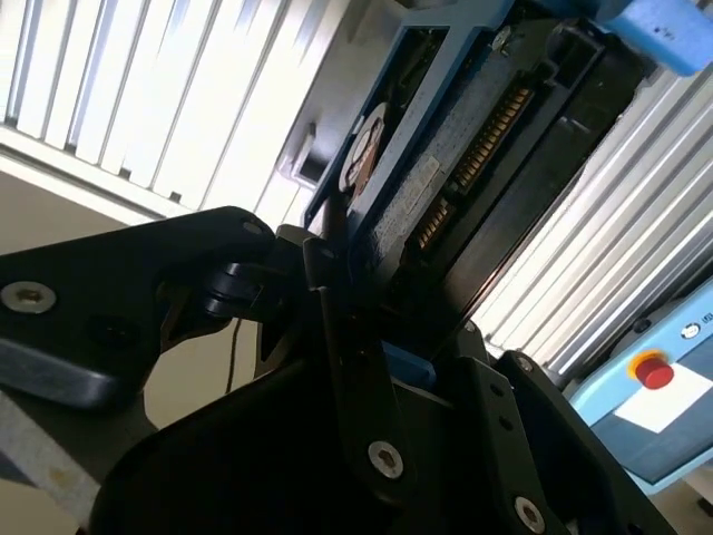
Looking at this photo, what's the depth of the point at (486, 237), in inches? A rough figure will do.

4 inches

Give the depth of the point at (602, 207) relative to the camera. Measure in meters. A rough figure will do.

0.38 meters

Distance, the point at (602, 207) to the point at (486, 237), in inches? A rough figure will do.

13 inches

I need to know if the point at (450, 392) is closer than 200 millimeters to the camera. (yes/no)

yes

